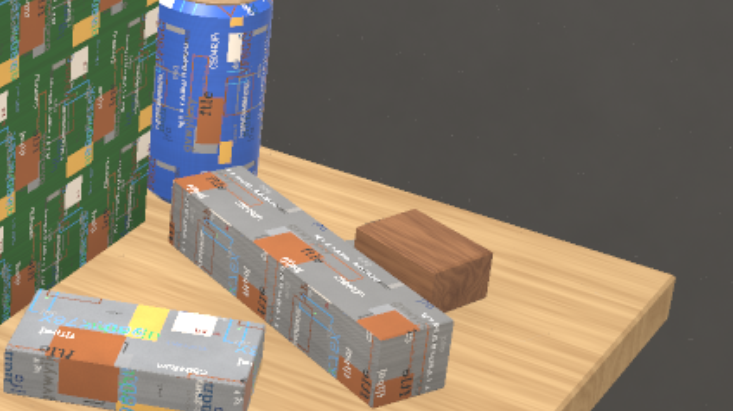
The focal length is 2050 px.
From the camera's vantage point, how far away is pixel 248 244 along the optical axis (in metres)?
1.046

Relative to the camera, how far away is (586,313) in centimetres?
109.4

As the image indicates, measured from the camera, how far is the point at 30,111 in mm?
983

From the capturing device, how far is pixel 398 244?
107.8cm

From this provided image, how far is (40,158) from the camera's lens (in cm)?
100.4

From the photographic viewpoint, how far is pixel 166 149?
1136 mm

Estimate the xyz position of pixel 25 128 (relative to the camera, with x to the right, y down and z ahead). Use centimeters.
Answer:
(-16.4, -3.7, 98.3)

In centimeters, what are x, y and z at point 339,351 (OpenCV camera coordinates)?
(-1.3, 7.1, 99.6)

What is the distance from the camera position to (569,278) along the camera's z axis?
112.7cm

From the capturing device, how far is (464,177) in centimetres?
160.3

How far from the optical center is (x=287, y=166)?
1217 millimetres
